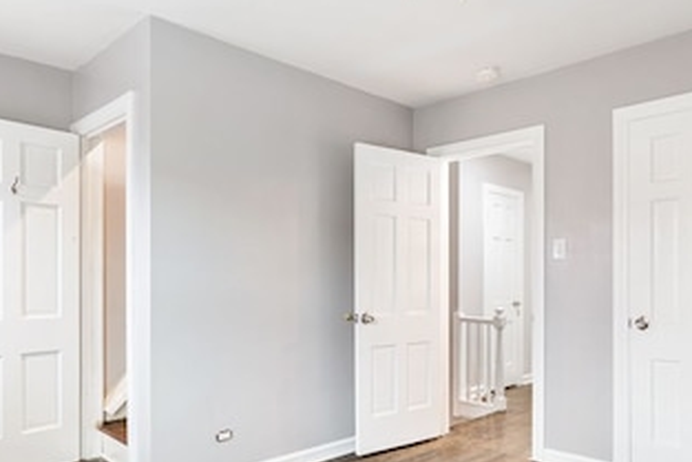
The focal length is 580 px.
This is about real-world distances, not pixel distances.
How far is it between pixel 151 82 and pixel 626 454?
3.31 meters

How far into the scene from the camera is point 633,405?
3.17 metres

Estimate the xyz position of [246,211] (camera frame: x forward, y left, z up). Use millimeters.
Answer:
(3409, 569, 95)

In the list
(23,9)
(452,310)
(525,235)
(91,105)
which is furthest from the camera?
(525,235)

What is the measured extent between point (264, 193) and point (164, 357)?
1124 millimetres

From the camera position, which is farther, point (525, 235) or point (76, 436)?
point (525, 235)

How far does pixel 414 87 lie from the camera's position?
4118 millimetres

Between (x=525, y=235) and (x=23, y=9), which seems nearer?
(x=23, y=9)

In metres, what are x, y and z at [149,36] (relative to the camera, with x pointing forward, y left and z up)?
(3.12, 0.99, 0.96)

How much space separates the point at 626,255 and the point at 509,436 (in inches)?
66.8

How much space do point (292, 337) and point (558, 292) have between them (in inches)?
66.2

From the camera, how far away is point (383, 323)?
12.6ft

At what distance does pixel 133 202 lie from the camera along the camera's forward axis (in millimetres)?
3119

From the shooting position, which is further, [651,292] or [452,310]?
[452,310]

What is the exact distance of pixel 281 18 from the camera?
10.4 ft

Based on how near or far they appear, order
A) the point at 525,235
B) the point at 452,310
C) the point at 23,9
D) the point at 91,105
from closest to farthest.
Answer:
the point at 23,9, the point at 91,105, the point at 452,310, the point at 525,235

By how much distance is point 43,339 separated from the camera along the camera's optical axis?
3.44 metres

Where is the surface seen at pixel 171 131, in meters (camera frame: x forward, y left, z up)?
(3.13, 0.90, 0.50)

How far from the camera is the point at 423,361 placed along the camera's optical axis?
4048mm

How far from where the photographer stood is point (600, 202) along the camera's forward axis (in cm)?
343

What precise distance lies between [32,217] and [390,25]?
2.32 meters

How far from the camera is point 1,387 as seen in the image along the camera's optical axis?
325 cm

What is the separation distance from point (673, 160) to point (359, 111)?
2.02 meters
